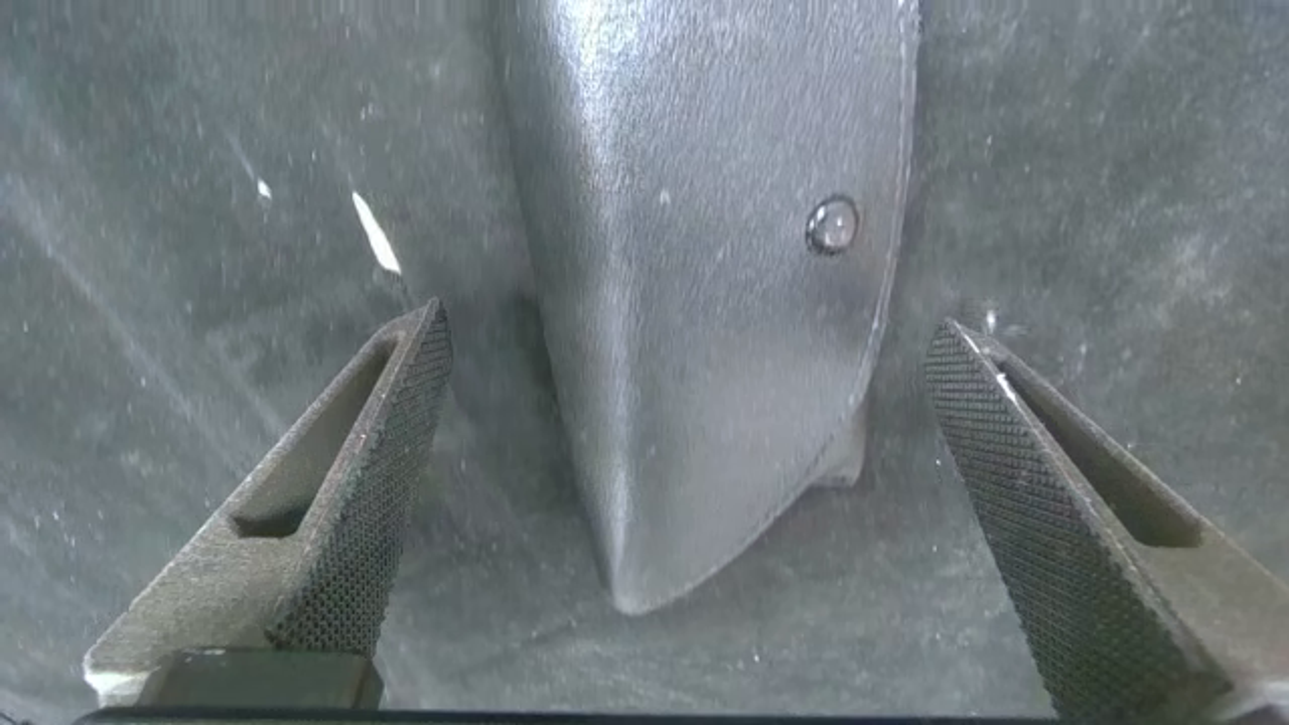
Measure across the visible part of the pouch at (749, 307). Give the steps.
Actual size ~ 6.3 cm
Edge pixels: (540, 307), (887, 307)
Apparent size = 887 - 540 = 347 px
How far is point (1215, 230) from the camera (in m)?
0.141
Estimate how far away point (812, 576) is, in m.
0.197
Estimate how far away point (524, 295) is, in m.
0.143
